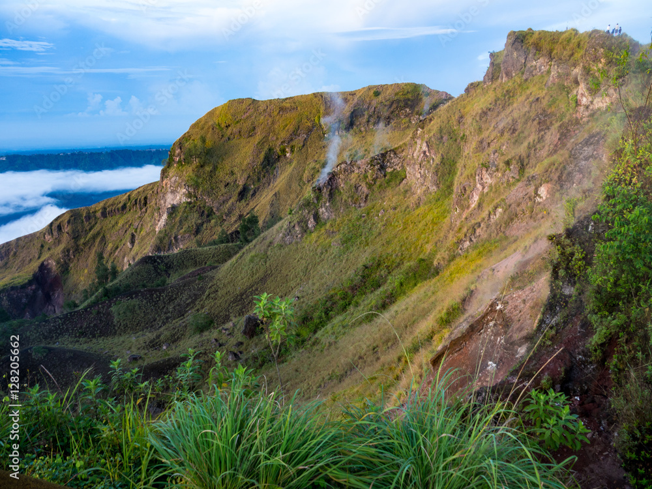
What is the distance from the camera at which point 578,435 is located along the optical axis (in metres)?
3.94

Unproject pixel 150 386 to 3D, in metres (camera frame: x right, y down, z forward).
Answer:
(-2.26, 1.82, 4.73)

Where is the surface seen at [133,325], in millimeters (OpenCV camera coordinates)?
(-23323, 9780, 44688)

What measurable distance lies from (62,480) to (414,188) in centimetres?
3717

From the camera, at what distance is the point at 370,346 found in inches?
765

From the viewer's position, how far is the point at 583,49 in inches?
985

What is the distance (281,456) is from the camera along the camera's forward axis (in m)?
2.65

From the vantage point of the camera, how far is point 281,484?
2.70 meters

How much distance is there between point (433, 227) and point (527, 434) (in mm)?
27627

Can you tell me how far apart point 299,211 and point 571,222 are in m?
37.9

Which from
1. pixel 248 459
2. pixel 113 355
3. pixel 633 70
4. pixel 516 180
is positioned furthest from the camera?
pixel 113 355

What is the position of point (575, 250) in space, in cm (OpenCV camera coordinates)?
(548, 14, 808)

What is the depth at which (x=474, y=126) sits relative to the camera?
32.8m

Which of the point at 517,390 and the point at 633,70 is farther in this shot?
the point at 633,70

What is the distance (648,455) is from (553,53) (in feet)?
104

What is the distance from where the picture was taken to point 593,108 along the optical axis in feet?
69.5

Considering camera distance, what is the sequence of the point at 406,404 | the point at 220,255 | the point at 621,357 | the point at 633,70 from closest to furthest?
the point at 406,404
the point at 621,357
the point at 633,70
the point at 220,255

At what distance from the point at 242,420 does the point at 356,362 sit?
1592cm

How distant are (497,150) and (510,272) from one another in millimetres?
17643

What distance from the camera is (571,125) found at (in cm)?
2200

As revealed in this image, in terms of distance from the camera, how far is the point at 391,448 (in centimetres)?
300

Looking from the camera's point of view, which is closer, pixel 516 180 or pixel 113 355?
pixel 516 180

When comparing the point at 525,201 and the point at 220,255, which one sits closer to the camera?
the point at 525,201
